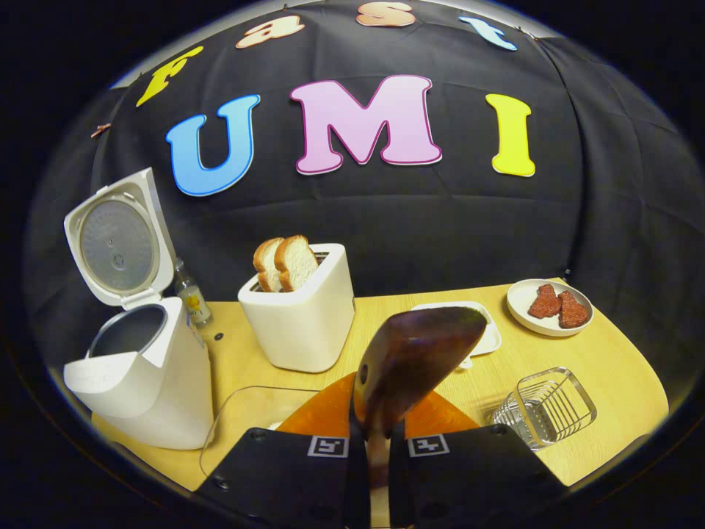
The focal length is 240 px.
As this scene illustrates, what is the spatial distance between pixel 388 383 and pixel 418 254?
1.933ft

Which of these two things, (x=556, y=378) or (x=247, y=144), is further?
(x=247, y=144)

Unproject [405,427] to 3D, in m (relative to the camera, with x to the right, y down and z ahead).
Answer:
(0.019, 0.073, 0.071)

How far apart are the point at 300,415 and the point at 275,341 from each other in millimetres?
261

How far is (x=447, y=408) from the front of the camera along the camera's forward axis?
8.2cm

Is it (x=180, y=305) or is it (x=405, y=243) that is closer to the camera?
(x=180, y=305)

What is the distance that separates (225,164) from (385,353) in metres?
0.660

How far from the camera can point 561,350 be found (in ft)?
0.850

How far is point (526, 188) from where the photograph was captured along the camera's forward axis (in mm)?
525

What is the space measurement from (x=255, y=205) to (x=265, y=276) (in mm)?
337

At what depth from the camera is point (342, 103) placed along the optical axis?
0.456 metres

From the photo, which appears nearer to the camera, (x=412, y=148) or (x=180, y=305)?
(x=180, y=305)

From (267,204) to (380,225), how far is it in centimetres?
29.8

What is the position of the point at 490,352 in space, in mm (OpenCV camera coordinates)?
(224, 164, 315)

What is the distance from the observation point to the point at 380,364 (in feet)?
0.199

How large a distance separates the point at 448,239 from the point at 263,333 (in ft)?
1.706

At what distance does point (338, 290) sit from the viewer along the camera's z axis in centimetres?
39.8

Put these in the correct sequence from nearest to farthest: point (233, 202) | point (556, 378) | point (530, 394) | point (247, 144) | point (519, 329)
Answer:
point (530, 394) < point (556, 378) < point (519, 329) < point (247, 144) < point (233, 202)

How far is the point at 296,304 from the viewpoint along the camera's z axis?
11.41 inches

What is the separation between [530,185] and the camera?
52.0 centimetres

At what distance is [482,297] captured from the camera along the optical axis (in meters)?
0.475

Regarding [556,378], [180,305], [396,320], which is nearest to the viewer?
[396,320]

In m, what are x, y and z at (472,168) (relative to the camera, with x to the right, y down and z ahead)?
(0.309, -0.291, 0.516)
